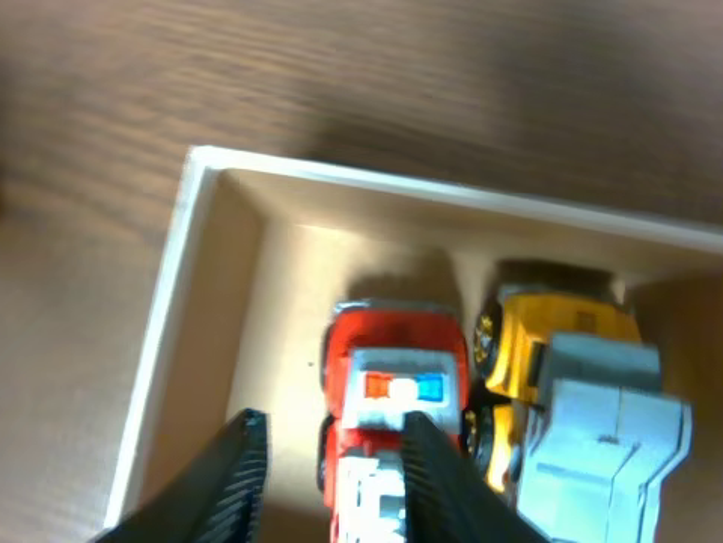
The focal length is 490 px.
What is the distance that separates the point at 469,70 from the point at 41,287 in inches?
9.97

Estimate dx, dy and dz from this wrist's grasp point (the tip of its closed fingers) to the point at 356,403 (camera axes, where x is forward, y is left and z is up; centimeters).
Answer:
(7.6, -0.4, -1.1)

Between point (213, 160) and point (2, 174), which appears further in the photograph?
point (2, 174)

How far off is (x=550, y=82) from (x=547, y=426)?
17.9 cm

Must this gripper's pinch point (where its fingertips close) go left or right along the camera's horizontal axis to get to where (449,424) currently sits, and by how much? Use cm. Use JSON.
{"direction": "right", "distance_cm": 3.7}

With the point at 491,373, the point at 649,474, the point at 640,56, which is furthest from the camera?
the point at 640,56

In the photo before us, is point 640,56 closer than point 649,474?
No

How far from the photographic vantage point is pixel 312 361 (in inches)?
9.51

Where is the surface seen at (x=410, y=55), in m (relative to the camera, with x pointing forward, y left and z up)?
(0.260, -0.026, 0.115)

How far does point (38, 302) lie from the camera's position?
0.809ft

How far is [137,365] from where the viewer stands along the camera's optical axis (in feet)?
0.80

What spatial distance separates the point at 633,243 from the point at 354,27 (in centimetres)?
18.2

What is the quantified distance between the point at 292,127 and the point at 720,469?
225 millimetres

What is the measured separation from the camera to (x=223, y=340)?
0.21m

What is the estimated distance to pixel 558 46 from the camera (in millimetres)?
260

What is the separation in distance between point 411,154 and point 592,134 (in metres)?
0.09

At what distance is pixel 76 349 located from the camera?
244 millimetres

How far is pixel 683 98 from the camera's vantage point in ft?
0.84

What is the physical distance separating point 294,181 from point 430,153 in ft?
0.37

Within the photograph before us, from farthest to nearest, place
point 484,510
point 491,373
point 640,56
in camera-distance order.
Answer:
point 640,56
point 491,373
point 484,510

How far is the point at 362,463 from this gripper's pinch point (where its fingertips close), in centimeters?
7.2

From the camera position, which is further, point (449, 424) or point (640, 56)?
point (640, 56)

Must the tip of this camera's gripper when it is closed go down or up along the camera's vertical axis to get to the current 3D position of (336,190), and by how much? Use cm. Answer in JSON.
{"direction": "up", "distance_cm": 6.2}

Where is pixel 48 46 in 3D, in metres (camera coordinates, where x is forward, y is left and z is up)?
(0.262, 0.176, 0.127)

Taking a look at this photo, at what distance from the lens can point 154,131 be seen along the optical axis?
25.6 cm

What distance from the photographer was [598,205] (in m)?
0.25

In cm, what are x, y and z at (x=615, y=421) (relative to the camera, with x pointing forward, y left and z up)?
(16.2, -8.1, -4.8)
